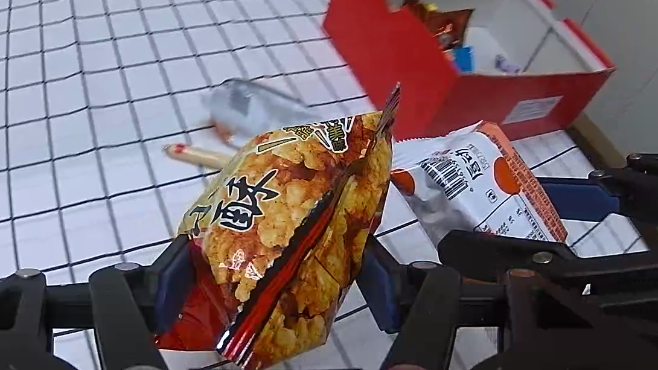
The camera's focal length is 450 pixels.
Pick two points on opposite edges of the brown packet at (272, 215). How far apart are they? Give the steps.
Real size: about 5.4 cm
Edge pixels: (200, 196), (366, 240)
Apparent size = sqrt((366 - 200)^2 + (240 - 196)^2) = 172 px
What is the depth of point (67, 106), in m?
0.37
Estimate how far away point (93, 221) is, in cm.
30.6
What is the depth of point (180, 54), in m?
0.44
